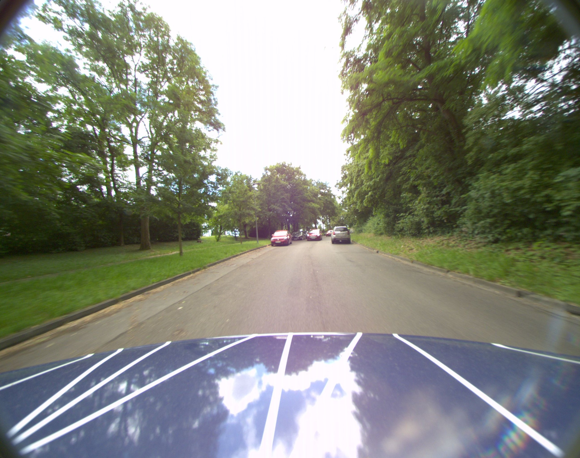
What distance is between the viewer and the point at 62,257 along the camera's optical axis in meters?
12.1

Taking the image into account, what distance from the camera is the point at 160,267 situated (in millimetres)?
7846

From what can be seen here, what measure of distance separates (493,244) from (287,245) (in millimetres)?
15295

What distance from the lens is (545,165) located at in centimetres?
515

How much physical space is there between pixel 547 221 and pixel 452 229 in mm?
4279

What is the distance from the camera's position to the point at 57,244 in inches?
496

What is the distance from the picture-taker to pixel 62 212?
12.9 m

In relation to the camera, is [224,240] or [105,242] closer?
[105,242]

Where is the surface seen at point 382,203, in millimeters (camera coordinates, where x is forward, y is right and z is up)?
(15506, 6930, 2096)

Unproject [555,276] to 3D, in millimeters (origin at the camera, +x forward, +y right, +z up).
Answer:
(4430, 5746, -985)

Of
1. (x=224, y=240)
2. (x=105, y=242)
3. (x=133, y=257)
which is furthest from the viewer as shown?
(x=224, y=240)

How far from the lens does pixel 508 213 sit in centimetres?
631

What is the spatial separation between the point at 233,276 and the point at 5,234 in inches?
507

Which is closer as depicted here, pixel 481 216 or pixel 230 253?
pixel 481 216

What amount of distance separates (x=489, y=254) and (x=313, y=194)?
125 ft

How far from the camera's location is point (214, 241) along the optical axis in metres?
28.6

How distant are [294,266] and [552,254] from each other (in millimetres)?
7691

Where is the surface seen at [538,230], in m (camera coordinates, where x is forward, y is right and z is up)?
(5.70, 6.91, 0.01)

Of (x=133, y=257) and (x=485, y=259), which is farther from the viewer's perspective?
(x=133, y=257)

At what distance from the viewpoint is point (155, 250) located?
708 inches

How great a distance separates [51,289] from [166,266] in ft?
10.1

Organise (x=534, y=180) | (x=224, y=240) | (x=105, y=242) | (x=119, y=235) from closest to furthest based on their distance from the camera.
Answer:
(x=534, y=180) → (x=105, y=242) → (x=119, y=235) → (x=224, y=240)

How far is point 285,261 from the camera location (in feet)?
35.5
